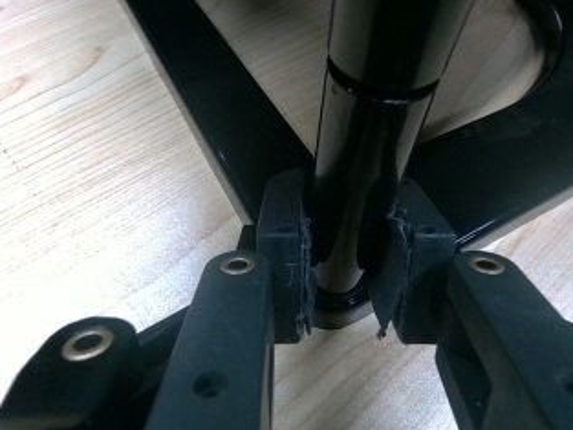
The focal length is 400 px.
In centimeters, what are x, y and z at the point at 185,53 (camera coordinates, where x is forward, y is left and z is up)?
(15.6, 3.9, 6.2)

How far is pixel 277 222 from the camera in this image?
0.081 metres

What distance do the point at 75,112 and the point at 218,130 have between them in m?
0.069

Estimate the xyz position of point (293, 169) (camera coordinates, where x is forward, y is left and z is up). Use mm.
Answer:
(106, -2, 12)

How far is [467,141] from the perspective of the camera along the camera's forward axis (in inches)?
4.99

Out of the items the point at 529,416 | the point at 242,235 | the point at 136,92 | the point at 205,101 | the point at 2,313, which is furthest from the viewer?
the point at 136,92

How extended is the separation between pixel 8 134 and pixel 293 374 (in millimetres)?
135

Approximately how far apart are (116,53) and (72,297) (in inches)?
4.44

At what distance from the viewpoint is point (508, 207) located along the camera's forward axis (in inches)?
4.29

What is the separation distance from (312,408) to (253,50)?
0.150m

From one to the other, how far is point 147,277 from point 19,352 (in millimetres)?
37

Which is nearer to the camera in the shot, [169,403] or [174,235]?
[169,403]

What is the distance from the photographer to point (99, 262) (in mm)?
123

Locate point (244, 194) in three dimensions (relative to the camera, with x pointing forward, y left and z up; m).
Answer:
(0.109, 0.011, 0.005)

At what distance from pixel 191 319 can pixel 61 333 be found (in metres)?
0.020

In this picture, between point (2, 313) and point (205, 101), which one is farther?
point (205, 101)

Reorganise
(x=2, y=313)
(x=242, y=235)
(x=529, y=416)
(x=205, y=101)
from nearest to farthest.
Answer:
(x=529, y=416) < (x=242, y=235) < (x=2, y=313) < (x=205, y=101)

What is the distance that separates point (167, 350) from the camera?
0.068 m

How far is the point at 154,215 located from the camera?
132 mm

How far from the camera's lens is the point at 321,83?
170 mm

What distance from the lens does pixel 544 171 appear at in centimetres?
11.9

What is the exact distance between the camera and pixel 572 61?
0.160 m

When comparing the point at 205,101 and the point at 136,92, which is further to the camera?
the point at 136,92
